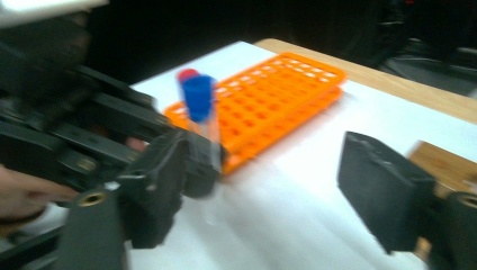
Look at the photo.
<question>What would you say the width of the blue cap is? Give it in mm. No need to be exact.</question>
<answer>12 millimeters</answer>
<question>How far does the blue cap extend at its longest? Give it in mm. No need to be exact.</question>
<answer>20 millimeters</answer>
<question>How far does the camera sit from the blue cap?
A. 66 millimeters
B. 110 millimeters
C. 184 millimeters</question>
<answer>B</answer>
